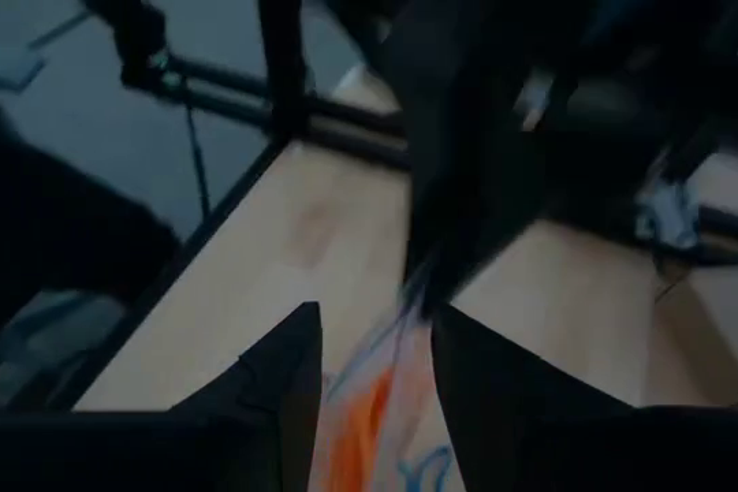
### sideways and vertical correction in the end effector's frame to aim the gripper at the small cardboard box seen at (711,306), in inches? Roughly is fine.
Move the gripper 12 in to the right and 4 in down.

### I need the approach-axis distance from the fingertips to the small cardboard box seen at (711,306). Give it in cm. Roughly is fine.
About 22 cm.

